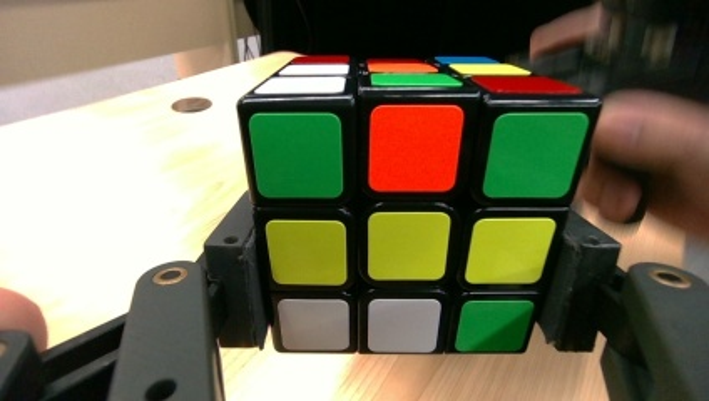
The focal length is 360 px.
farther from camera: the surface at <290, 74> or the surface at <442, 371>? surface at <442, 371>
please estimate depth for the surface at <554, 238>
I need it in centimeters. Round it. 8
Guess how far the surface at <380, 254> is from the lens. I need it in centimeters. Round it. 8
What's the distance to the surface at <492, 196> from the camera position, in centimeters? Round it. 7
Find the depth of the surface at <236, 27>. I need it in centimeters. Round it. 179
